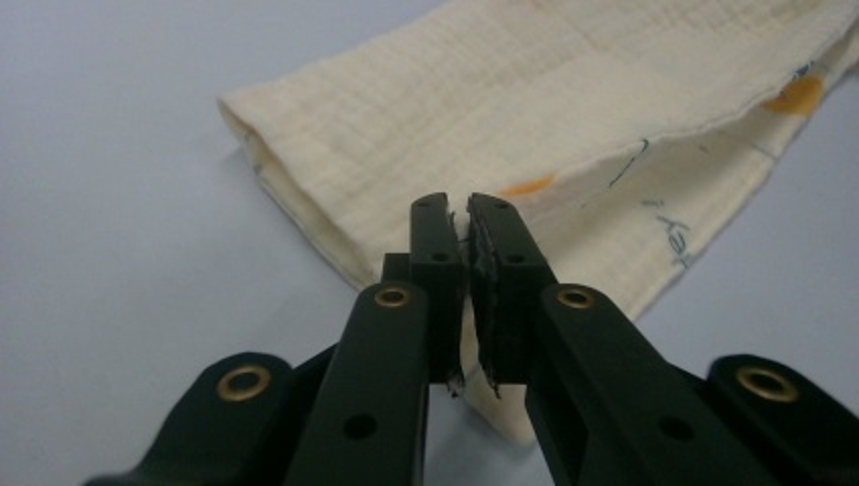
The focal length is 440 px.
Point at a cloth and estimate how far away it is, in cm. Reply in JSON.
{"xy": [507, 112], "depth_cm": 17.2}
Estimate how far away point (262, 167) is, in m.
0.153
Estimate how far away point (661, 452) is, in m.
0.047
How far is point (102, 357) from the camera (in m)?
0.115
